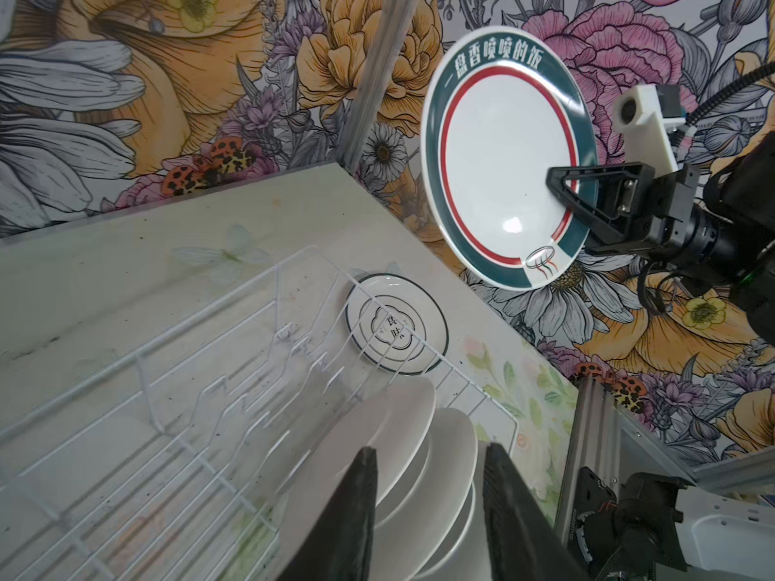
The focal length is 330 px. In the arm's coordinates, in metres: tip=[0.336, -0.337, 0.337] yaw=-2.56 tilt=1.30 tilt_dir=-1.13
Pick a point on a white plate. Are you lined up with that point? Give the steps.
White plate: at (410, 533)
Going straight down, the gripper lands: below the picture
Error right in the picture ≈ 0.075 m
Error up in the picture ≈ 0.021 m
Picture right, in the arm's axes = (cos(yaw), sin(yaw)) = (cos(-2.56), sin(-2.56)) = (-0.836, -0.549)
Picture up, in the arm's axes = (-sin(yaw), cos(yaw)) = (0.549, -0.836)
Move = error right × picture right + error up × picture up = 0.075 × (-0.836, -0.549) + 0.021 × (0.549, -0.836) = (-0.051, -0.059) m
New position = tip + move = (0.336, -0.337) + (-0.051, -0.059) = (0.285, -0.396) m
Distance to move = √((-0.051)² + (-0.059)²) = 0.078 m
Lined up (within 0.02 m)? 0.078 ≥ 0.02, so no
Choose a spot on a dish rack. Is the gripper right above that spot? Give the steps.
Dish rack: at (135, 481)
Going straight down, the gripper lands: below the picture
Error right in the picture ≈ -0.135 m
Error up in the picture ≈ 0.065 m
Picture right, in the arm's axes = (cos(yaw), sin(yaw)) = (cos(-2.56), sin(-2.56)) = (-0.836, -0.549)
Picture up, in the arm's axes = (-sin(yaw), cos(yaw)) = (0.549, -0.836)
Move = error right × picture right + error up × picture up = -0.135 × (-0.836, -0.549) + 0.065 × (0.549, -0.836) = (0.149, 0.020) m
New position = tip + move = (0.336, -0.337) + (0.149, 0.020) = (0.485, -0.317) m
Distance to move = √(0.149² + 0.020²) = 0.150 m
Lined up (within 0.02 m)? 0.150 ≥ 0.02, so no
